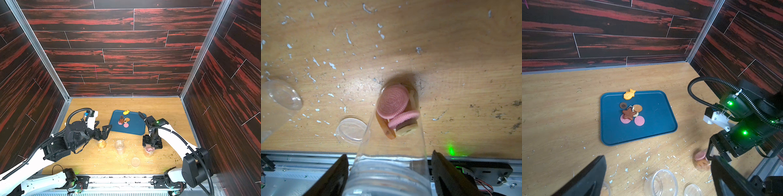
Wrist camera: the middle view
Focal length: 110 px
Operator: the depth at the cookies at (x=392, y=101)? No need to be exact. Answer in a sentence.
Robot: I'd estimate 13 centimetres.
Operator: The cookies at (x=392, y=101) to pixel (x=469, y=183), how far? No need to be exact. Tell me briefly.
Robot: Around 9 centimetres.
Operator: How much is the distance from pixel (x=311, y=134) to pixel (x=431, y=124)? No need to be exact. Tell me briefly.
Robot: About 26 centimetres apart.
